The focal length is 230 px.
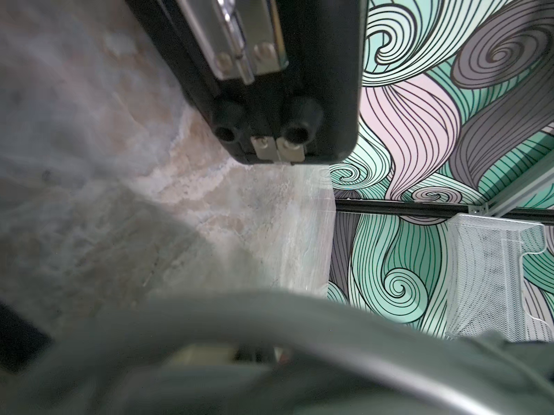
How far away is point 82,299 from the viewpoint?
0.060 meters

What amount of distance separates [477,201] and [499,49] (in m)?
0.453

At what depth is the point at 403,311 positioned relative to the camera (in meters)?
0.664

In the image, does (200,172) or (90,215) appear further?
(200,172)

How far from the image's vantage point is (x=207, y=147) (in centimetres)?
10.9

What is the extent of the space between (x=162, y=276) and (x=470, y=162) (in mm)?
651

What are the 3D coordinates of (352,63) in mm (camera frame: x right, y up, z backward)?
(22, 39, -71)

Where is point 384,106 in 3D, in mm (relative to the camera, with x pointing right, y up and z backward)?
(187, 166, -432)

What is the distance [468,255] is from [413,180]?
223 millimetres

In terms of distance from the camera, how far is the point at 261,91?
8.1 centimetres

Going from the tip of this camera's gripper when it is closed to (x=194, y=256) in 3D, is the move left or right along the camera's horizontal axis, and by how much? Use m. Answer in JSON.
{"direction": "left", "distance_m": 0.030}

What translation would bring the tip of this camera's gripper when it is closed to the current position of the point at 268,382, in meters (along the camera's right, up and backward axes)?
(0.006, 0.004, 0.027)

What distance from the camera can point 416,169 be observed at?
23.00 inches

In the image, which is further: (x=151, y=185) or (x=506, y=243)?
(x=506, y=243)

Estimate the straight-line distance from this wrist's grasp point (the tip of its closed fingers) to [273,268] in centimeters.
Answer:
11.3

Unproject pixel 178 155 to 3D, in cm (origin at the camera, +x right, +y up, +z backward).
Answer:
(-4.0, 2.0, -9.2)

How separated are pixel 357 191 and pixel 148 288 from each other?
0.699 meters

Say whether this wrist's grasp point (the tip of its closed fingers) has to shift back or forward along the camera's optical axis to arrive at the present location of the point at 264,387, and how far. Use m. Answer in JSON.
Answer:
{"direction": "back", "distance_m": 0.028}

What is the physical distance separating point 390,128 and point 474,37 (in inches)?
6.75

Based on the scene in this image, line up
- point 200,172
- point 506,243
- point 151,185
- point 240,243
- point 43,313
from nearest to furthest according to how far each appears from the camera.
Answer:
1. point 43,313
2. point 151,185
3. point 200,172
4. point 240,243
5. point 506,243

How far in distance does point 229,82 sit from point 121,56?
33mm

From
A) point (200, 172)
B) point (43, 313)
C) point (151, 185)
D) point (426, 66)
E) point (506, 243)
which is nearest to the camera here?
point (43, 313)

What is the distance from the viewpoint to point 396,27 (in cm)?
31.6

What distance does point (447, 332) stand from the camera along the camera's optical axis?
61.1 cm

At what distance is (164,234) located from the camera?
0.285 ft

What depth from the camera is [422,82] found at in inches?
15.09

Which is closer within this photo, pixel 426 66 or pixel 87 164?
pixel 87 164
